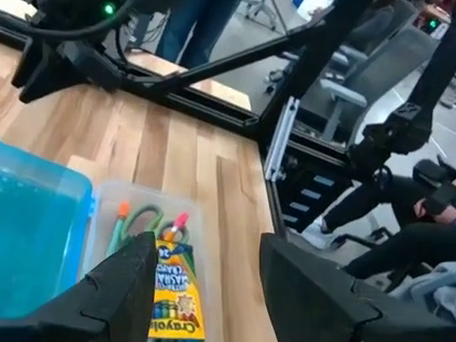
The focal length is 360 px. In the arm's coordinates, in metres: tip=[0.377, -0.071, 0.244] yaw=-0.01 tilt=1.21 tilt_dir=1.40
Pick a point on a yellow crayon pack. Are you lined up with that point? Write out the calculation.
Yellow crayon pack: pixel (177, 334)
Where the gripper would land if it went straight down: below the image
Gap right in the image ≈ 0.071 m
Gap up in the image ≈ 0.079 m
Image right, in the arm's axes = (cos(yaw), sin(yaw)) = (cos(-0.01), sin(-0.01)) = (1.000, -0.010)
Image up, in the arm's axes = (-sin(yaw), cos(yaw)) = (0.010, 1.000)
Move = gap right * image right + gap up * image up = 0.071 * (1.000, -0.010) + 0.079 * (0.010, 1.000) = (0.072, 0.078) m
Goal = tip + move = (0.377, -0.071) + (0.072, 0.078) = (0.449, 0.007) m
Distance to move = sqrt(0.072^2 + 0.078^2) = 0.106 m
Lined up (within 0.02 m)? 0.106 >= 0.02, so no
